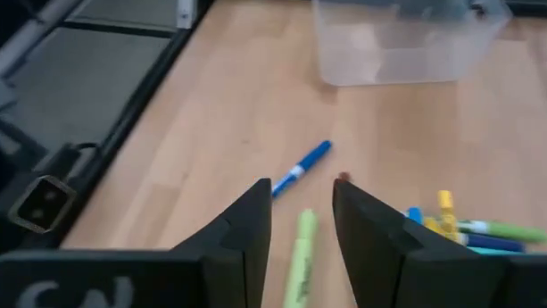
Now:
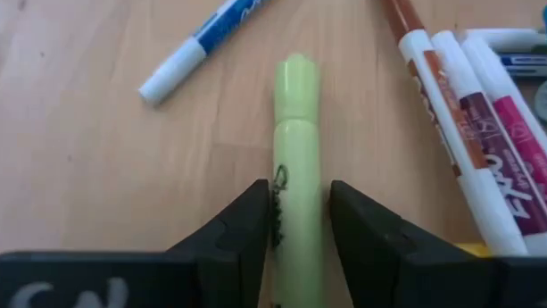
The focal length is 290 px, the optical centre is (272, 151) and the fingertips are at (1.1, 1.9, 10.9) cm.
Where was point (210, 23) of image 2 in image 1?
[277, 184]
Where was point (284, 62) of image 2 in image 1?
[302, 212]
